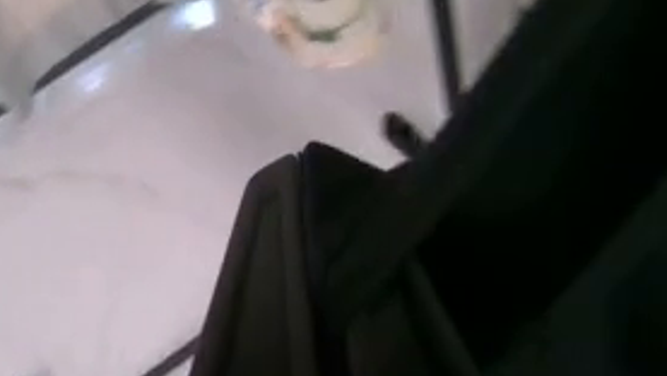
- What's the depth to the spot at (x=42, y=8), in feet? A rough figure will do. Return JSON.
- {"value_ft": 5}
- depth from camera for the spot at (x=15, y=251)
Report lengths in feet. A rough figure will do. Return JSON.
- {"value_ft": 4}
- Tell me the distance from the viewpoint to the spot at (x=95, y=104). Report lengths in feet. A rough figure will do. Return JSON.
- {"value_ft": 5}
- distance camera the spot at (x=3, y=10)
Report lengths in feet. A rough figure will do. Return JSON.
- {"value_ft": 5}
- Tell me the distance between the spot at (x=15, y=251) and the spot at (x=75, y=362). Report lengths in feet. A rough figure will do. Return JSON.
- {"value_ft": 1}
